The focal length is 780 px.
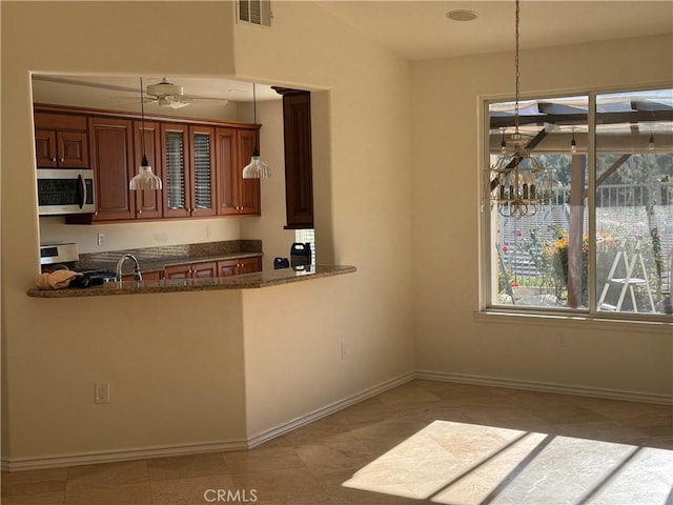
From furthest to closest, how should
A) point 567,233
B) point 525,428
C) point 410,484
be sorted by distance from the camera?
point 567,233
point 525,428
point 410,484

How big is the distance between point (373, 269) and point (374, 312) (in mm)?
328

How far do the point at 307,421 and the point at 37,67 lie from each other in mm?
2730

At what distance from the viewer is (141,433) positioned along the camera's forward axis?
457cm

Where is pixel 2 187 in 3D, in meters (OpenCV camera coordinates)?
(-1.85, -0.36, 4.33)

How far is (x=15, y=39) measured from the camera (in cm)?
430

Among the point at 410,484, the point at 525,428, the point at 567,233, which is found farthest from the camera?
the point at 567,233

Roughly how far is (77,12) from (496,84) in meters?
3.11

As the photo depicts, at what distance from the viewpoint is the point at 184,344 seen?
462 centimetres

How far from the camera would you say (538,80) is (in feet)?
19.1

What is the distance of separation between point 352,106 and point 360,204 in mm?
703

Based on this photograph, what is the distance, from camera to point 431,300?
6.35 m

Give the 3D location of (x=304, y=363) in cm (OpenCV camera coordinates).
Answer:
(-21, 74, 520)

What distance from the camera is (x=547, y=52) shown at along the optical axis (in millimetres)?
5777

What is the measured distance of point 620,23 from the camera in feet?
16.8

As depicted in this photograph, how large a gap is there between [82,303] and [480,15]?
301 centimetres

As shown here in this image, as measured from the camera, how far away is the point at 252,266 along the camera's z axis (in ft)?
27.7

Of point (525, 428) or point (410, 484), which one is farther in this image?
point (525, 428)

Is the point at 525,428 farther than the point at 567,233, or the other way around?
the point at 567,233

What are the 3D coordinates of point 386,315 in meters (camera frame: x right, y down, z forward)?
(0.39, 0.49, 6.07)

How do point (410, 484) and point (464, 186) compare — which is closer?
point (410, 484)

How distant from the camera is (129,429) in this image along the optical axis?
455cm

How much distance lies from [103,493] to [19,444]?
0.74 meters
